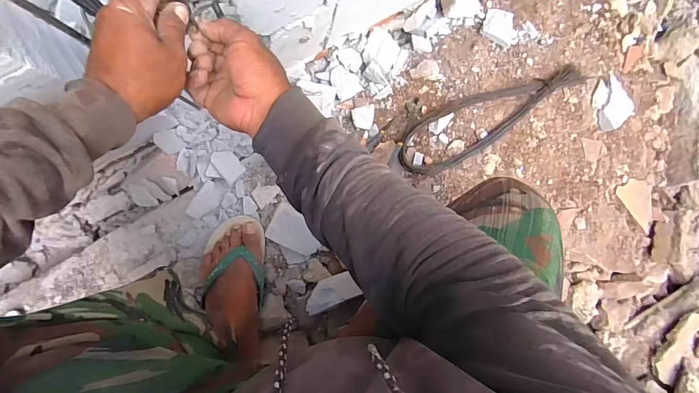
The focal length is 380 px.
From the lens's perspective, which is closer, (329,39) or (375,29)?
(329,39)

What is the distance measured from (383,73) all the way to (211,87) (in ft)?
1.561

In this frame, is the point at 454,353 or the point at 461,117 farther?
the point at 461,117

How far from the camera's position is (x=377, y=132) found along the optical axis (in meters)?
0.791

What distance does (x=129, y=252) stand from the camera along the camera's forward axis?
740 millimetres

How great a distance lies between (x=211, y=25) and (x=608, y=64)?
85.8cm

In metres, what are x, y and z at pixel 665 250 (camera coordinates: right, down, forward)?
(0.734, 0.126, 0.893)

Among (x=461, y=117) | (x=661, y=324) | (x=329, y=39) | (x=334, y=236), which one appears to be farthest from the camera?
(x=661, y=324)

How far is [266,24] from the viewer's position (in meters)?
0.529

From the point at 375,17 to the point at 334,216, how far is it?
0.544 metres

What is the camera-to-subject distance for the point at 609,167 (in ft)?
2.860

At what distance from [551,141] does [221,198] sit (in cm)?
68.9

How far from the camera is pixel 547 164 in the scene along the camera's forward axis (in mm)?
825

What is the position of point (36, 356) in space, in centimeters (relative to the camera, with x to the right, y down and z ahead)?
(-22.8, 11.7, 28.1)

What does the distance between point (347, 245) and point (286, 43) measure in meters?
0.417

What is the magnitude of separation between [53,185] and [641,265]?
3.744 feet

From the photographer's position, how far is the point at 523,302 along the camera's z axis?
0.295 metres

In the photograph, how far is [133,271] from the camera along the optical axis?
2.423 ft

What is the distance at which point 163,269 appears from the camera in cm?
59.8

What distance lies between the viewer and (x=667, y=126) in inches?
35.36

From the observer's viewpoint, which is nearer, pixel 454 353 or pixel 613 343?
pixel 454 353

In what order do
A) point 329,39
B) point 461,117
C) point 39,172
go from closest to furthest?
1. point 39,172
2. point 329,39
3. point 461,117

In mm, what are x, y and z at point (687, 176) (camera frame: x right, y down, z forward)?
(791, -48, 899)
